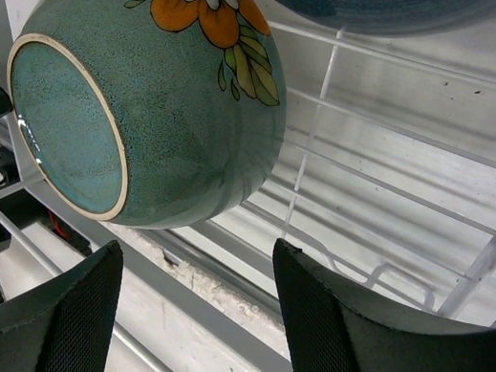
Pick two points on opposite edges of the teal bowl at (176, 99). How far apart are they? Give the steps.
Actual span ≈ 13.9 cm
Edge pixels: (10, 92), (286, 92)
Apparent span = 286 - 10 = 276 px
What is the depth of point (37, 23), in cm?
15.5
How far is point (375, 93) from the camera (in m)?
0.19
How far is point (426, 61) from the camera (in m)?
0.17
